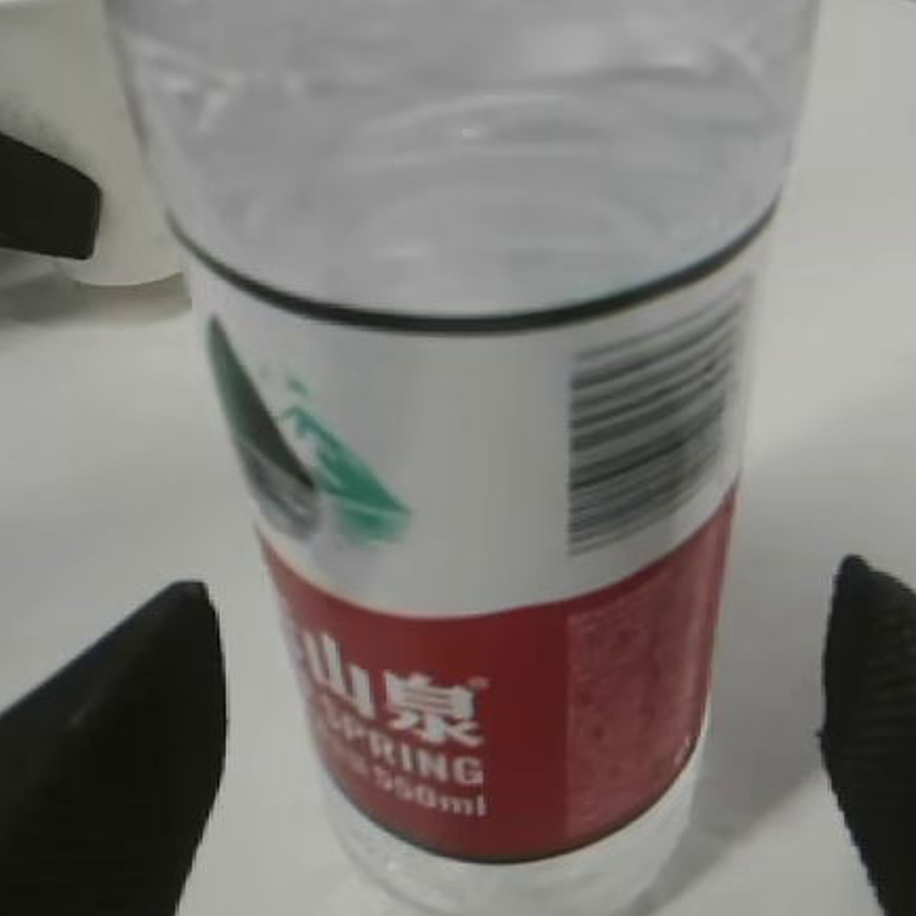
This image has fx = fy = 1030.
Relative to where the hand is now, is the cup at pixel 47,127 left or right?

Easy: left.

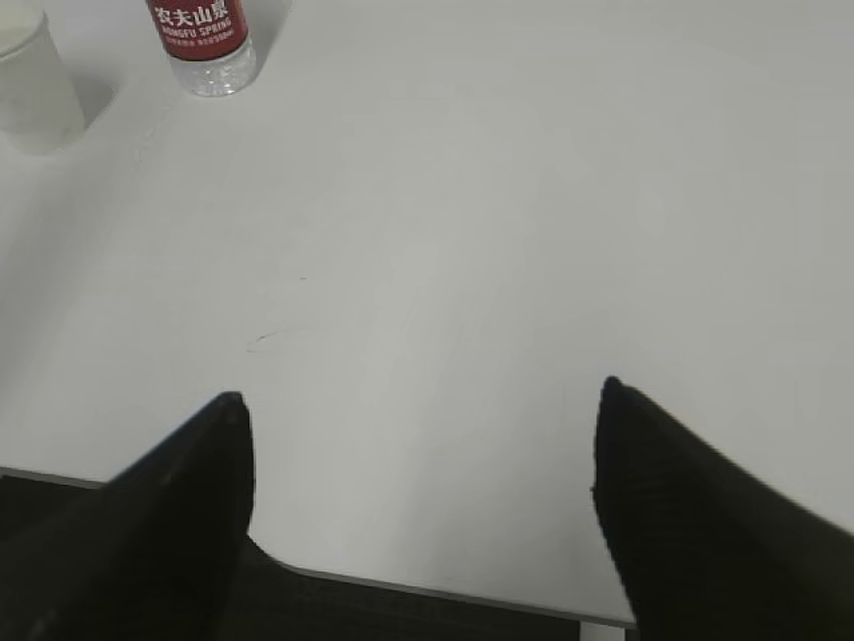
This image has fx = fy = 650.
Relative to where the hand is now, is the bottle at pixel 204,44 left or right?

Easy: left.

